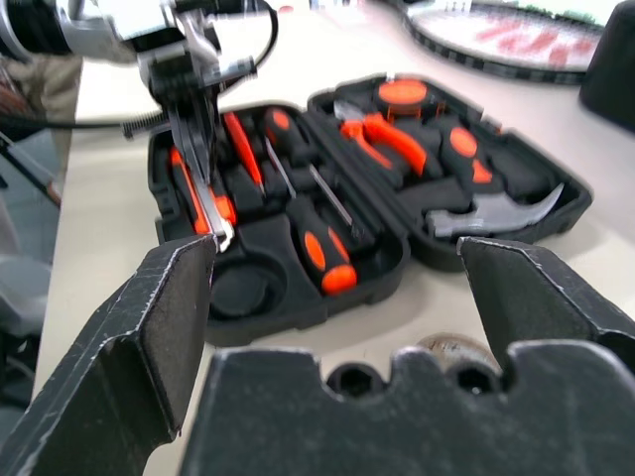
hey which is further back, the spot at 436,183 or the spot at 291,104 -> The spot at 291,104
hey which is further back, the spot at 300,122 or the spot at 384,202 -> The spot at 300,122
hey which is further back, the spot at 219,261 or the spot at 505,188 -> The spot at 505,188
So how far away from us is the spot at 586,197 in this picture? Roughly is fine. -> 27 centimeters
